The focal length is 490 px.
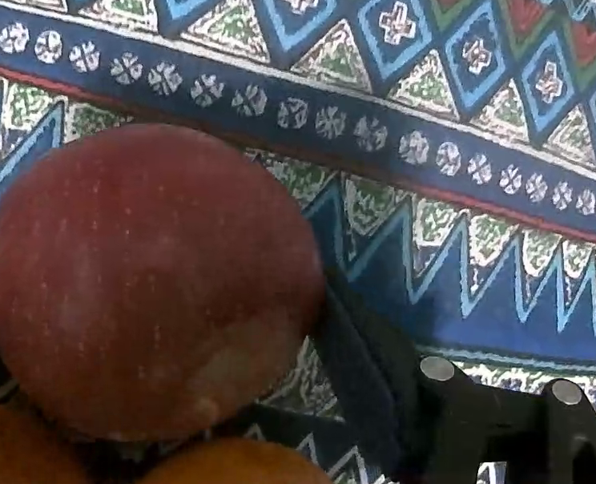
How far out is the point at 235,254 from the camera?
0.086 metres

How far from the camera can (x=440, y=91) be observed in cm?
16.6

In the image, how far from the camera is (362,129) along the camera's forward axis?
0.528 ft

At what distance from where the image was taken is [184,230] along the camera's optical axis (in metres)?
0.081

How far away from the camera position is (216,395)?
0.094 metres

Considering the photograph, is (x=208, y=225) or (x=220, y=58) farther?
(x=220, y=58)

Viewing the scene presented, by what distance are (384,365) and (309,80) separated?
0.104 meters

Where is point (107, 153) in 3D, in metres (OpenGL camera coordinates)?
(-0.035, 0.016, -0.087)

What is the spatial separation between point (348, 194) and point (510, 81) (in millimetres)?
80

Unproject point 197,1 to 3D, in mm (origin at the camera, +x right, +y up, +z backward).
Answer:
(-31, 79, -147)

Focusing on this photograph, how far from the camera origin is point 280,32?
0.507 ft

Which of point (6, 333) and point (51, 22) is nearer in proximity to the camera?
point (6, 333)

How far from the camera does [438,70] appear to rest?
0.165 metres

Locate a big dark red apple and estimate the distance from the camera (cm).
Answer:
[153, 280], 7.8 cm

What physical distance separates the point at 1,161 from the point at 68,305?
0.286 feet

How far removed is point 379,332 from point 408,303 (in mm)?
73

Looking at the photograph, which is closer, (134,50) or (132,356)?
(132,356)

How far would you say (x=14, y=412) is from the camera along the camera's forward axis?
0.374 ft
